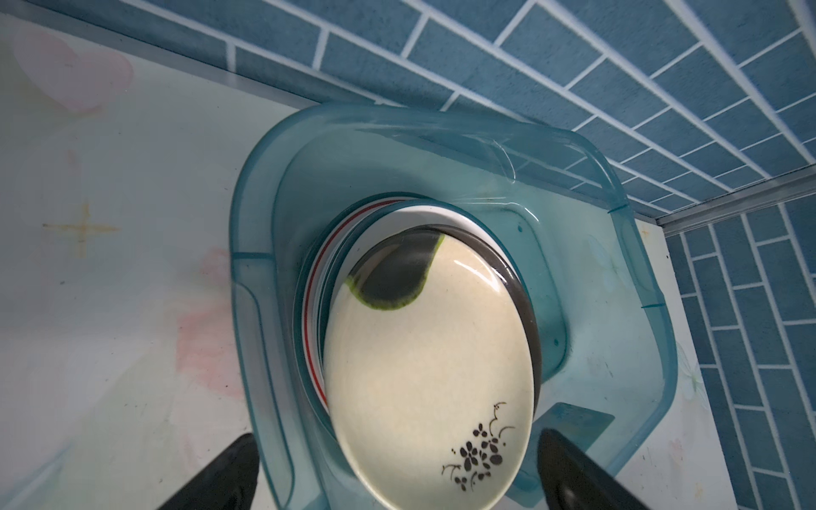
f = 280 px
Operator: Is the translucent teal plastic bin at (536, 172) beyond where the jaws end up after a 700 millimeters advance along their pointing direction?
A) No
B) Yes
Robot: A
Operator: how far is the translucent teal plastic bin at (536, 172) off the gripper centerline, left or right?
A) left 170 millimeters
B) right 170 millimeters
Robot: B
